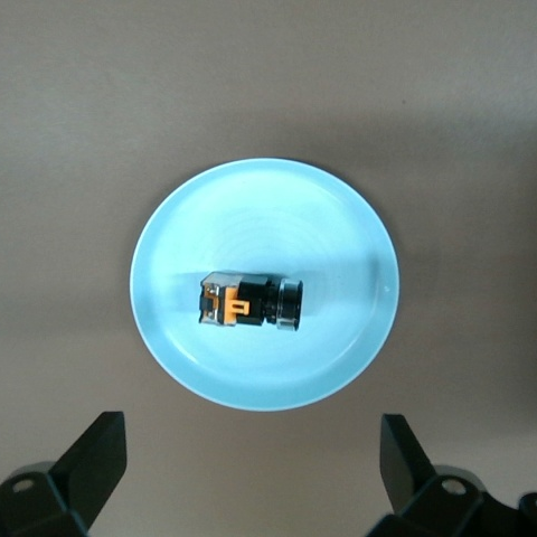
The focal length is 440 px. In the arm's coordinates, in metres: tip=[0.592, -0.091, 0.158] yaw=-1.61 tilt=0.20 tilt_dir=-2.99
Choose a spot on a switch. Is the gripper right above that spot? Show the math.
Switch: pixel (251, 303)
Where the gripper would land: (256, 316)
Offset right in the picture ≈ -0.003 m
Offset up in the picture ≈ 0.009 m
Picture right, in the arm's axes = (cos(yaw), sin(yaw)) = (cos(-1.61), sin(-1.61)) = (-0.039, -0.999)
Picture up, in the arm's axes = (-sin(yaw), cos(yaw)) = (0.999, -0.039)
Move = offset right · picture right + offset up · picture up = -0.003 · (-0.039, -0.999) + 0.009 · (0.999, -0.039) = (0.009, 0.003) m
New position = tip + move = (0.592, -0.091) + (0.009, 0.003) = (0.601, -0.088) m
Length of the move = √(0.009² + 0.003²) = 0.009 m
Lined up (within 0.02 m)? 0.009 < 0.02, so yes
